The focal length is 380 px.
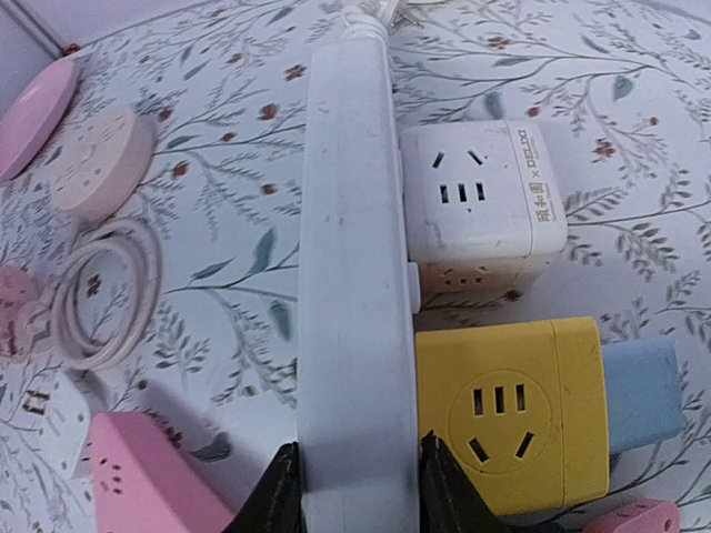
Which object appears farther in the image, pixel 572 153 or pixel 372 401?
pixel 572 153

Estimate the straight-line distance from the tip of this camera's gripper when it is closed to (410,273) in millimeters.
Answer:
53

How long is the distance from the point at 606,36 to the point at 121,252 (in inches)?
14.84

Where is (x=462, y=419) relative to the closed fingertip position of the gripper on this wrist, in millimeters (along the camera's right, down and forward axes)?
(30, -6, 10)

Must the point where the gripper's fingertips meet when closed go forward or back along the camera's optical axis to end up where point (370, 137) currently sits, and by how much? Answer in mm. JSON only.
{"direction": "forward", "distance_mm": 25}

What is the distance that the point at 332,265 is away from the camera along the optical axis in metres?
0.103

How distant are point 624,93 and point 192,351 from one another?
1.010ft

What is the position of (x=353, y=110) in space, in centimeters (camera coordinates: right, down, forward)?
(-0.1, -5.3, 12.3)

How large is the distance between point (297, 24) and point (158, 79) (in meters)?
0.143

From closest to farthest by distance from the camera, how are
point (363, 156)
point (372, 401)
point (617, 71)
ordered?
point (372, 401), point (363, 156), point (617, 71)

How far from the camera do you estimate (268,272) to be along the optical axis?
197mm

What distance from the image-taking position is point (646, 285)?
0.149 metres

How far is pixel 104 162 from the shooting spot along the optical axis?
8.93 inches

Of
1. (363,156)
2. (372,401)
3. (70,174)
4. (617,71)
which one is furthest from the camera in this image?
(70,174)

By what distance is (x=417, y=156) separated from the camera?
0.138 m

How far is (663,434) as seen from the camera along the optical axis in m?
0.098

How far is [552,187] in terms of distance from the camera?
127mm

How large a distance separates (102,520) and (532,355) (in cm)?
22.0

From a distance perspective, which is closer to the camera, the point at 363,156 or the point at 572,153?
the point at 363,156

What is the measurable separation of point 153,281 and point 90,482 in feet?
0.479

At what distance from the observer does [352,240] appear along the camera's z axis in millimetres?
105

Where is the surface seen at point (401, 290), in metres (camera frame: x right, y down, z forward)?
(0.012, 0.007, 0.099)

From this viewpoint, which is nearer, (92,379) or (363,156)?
(363,156)

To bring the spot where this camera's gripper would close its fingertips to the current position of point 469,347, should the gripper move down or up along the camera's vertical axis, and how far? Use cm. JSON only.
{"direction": "up", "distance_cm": 2.7}

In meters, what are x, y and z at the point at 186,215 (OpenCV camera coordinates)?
(-0.109, -0.031, 0.225)

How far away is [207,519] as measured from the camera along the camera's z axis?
12.8cm

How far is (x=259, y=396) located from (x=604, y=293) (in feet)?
0.575
